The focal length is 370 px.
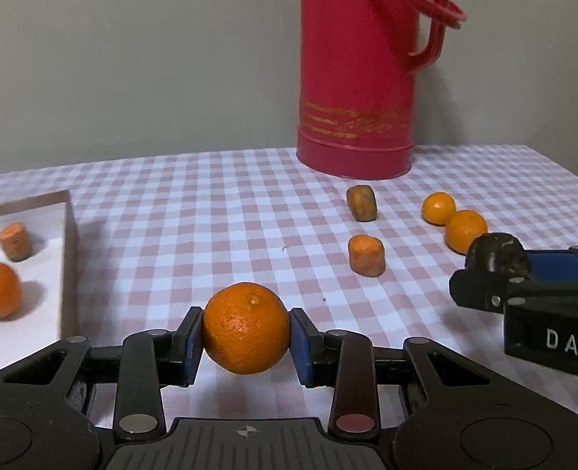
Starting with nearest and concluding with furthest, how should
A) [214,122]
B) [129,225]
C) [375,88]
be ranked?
[129,225], [375,88], [214,122]

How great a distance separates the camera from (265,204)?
0.37 meters

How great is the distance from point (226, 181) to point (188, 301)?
19.9 cm

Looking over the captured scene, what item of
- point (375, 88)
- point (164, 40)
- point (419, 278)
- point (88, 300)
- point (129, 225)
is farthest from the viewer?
point (164, 40)

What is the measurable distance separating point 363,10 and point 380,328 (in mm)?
309

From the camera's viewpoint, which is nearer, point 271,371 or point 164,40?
point 271,371

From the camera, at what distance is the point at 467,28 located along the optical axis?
1.621 feet

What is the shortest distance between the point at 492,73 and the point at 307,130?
393 mm

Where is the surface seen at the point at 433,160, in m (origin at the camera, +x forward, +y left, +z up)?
(0.498, -0.212, 0.105)

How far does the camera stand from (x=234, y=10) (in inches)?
17.14

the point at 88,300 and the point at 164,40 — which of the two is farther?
the point at 164,40

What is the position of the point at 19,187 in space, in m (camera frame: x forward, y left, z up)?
(0.391, 0.356, 0.062)

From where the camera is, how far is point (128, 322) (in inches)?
8.62

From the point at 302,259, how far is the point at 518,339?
0.629 ft

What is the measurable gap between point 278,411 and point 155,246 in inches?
7.17

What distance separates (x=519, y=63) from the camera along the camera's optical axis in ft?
1.76

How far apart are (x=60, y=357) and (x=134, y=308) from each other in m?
0.16

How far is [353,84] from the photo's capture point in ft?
1.24

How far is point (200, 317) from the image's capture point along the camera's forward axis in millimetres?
135

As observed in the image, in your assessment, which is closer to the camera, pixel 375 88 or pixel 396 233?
pixel 396 233

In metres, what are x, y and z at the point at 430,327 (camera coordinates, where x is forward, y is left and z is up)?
(0.226, -0.094, -0.061)

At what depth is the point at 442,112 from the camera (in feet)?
1.84

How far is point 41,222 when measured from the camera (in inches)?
10.78
